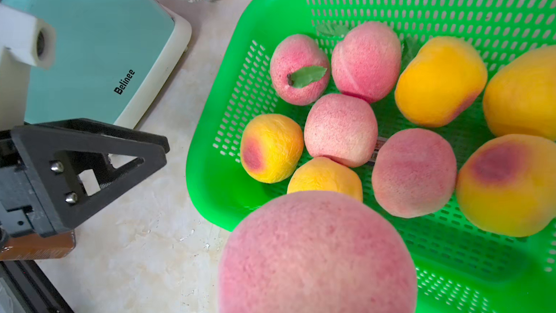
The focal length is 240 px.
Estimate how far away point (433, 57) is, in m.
0.218
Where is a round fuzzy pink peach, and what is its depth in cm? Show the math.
Position in the image: (297, 53)
Opposite edges: (275, 89), (322, 51)
Apparent size = √((322 − 275)² + (89 − 51)²) = 60 px
Physical size ≈ 6.8 cm
Depth = focal length × physical size / apparent size = 240 × 6.8 / 60 = 27.2 cm
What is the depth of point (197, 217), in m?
0.366
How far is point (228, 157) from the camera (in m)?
0.286
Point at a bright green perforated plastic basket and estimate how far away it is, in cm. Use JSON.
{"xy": [550, 301], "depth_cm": 17.0}
